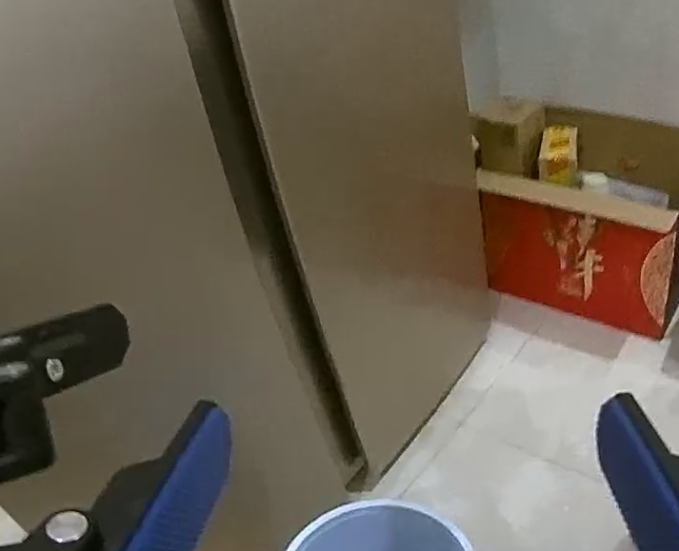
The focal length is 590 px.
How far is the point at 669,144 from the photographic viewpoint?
1.076 metres

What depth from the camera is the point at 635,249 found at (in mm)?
1046

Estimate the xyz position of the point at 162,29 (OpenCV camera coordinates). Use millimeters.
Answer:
(-174, -229, 505)

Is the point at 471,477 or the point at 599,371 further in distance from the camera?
the point at 599,371

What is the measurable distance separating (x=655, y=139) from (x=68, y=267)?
1.133m

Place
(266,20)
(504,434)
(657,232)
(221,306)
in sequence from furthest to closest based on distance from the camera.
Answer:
(504,434) → (657,232) → (221,306) → (266,20)

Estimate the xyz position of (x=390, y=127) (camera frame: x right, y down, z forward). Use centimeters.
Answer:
(7.0, -20.8, 80.6)

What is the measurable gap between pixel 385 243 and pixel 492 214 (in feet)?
1.544

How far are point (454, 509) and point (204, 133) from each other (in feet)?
2.453

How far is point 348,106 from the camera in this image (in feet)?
2.391

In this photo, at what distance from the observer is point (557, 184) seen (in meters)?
1.111

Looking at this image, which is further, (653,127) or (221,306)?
(653,127)

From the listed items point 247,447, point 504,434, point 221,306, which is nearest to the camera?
point 221,306

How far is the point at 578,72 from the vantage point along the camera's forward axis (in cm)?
115.0

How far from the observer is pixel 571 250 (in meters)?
1.162

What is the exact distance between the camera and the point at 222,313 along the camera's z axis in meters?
0.670

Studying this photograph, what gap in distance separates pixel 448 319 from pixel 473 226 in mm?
182

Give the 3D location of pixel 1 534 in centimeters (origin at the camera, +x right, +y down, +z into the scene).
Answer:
(-78.7, 58.7, 108.1)

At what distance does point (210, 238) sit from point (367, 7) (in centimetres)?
35.7

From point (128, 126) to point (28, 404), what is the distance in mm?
472

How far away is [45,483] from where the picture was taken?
0.550m

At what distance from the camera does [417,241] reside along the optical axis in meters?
0.936

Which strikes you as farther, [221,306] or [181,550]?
[221,306]
